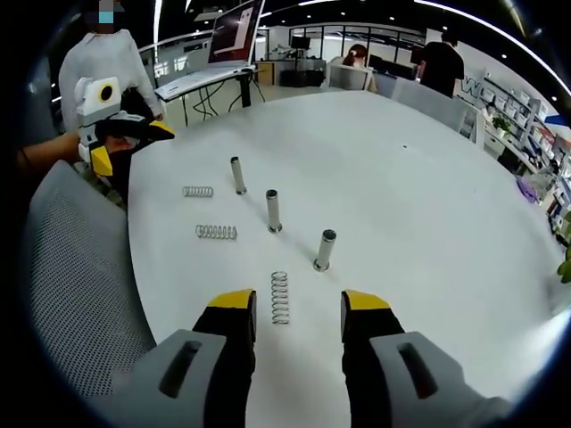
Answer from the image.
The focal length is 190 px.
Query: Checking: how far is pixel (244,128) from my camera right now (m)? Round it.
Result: 0.44
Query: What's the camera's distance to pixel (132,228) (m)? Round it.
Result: 0.22
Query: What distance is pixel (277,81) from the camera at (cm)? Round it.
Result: 432
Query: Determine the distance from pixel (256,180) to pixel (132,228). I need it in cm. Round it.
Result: 23
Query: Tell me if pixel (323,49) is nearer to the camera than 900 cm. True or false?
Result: True
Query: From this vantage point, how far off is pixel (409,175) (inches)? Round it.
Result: 13
